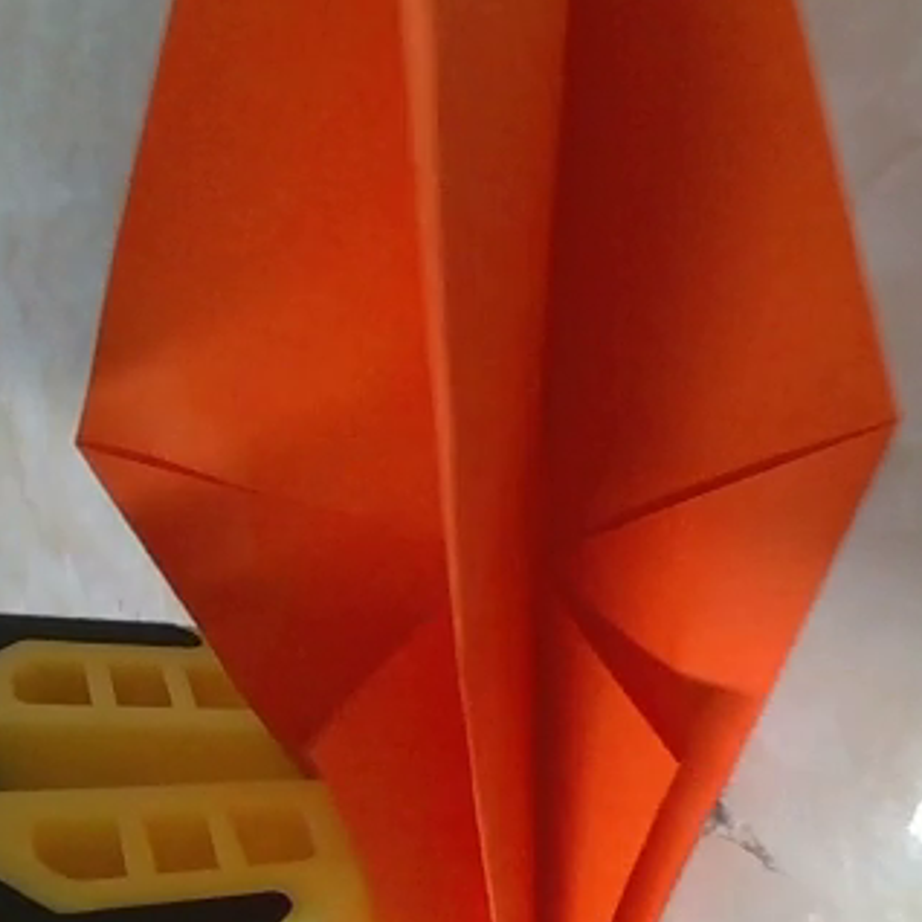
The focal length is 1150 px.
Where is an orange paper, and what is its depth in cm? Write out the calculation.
Location: (598, 236)
Edge pixels: (88, 400), (825, 569)
Span in pixels = √((825 - 88)² + (569 - 400)²) = 756 px
Real span ≈ 9.3 cm
Distance = focal length × real span / span in pixels = 1150 × 9.3 / 756 = 14.1 cm
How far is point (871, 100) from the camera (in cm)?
11.2
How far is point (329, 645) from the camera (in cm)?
15.8
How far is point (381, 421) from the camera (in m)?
0.15
